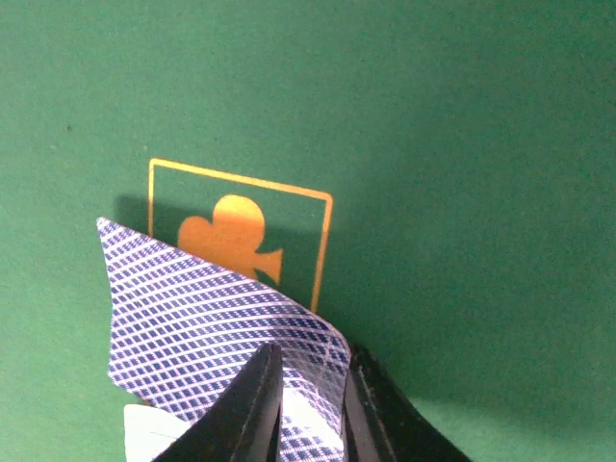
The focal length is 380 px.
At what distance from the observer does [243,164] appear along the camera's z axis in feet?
0.313

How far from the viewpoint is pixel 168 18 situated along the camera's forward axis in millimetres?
95

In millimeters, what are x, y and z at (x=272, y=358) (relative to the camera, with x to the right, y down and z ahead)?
(-8, 30, 87)

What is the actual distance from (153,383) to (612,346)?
0.121 meters

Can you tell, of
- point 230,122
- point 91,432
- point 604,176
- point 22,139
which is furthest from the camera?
point 91,432

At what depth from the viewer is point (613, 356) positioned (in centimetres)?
7.4

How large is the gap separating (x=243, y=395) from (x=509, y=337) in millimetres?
57

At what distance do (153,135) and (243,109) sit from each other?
0.098 feet

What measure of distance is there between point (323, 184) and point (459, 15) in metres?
0.043

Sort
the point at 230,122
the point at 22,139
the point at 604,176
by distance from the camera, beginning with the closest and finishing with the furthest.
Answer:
the point at 604,176
the point at 230,122
the point at 22,139

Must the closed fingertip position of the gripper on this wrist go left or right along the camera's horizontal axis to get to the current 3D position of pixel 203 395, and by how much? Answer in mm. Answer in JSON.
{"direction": "left", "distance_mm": 32}

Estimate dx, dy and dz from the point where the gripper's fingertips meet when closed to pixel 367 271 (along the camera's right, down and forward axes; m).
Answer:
(0.013, -0.025, -0.006)

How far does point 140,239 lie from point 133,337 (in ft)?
0.111

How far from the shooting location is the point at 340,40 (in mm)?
80

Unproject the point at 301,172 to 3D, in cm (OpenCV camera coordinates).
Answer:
(-0.1, -1.4, 9.0)

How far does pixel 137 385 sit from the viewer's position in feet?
0.403

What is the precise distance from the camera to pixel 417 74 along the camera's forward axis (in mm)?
76

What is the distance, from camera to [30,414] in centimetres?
16.1

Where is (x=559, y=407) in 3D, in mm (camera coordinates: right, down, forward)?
(54, 38, 79)

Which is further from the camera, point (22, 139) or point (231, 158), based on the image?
point (22, 139)

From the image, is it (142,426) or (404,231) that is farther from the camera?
(142,426)

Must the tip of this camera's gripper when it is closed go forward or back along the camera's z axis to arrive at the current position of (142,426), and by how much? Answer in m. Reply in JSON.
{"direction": "forward", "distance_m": 0.030}

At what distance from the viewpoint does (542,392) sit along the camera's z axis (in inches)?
3.16

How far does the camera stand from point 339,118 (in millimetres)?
84

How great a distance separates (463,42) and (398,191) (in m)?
0.031

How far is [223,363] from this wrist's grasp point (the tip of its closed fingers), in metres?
0.027

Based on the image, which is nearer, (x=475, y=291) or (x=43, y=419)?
(x=475, y=291)
